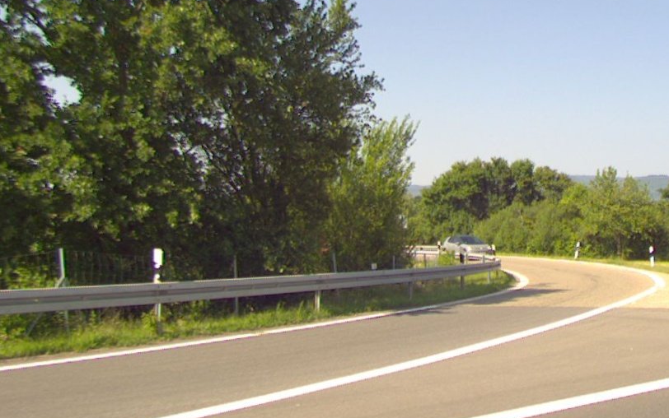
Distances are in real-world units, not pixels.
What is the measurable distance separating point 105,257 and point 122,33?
14.1ft

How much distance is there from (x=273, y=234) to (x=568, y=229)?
162ft

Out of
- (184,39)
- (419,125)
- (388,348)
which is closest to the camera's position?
(388,348)

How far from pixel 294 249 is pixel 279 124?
8.56 ft

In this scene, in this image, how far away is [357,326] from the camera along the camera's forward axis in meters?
13.6

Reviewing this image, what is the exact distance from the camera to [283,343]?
11.5 metres

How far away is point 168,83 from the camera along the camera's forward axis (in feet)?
53.8

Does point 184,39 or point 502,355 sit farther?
point 184,39

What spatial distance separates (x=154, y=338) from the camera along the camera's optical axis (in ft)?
41.0

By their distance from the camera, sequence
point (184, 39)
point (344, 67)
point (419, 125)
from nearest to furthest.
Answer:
point (184, 39) → point (344, 67) → point (419, 125)

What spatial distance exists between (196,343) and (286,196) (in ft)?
22.7

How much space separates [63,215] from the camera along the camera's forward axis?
16198mm

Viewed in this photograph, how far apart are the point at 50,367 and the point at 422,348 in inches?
171

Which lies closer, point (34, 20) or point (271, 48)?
point (34, 20)

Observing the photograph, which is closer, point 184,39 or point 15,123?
point 184,39

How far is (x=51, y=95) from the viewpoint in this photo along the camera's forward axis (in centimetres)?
1773

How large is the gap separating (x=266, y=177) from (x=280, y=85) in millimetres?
2890

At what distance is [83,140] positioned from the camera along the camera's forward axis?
14829mm

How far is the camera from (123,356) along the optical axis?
429 inches

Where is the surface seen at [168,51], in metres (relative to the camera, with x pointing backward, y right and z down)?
(-13.51, -2.58, -2.40)

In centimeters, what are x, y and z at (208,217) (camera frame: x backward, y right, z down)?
(-1699, -247, 17)

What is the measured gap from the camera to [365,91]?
21.1 m

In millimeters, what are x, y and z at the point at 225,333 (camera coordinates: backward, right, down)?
(-13234, -1673, 1901)
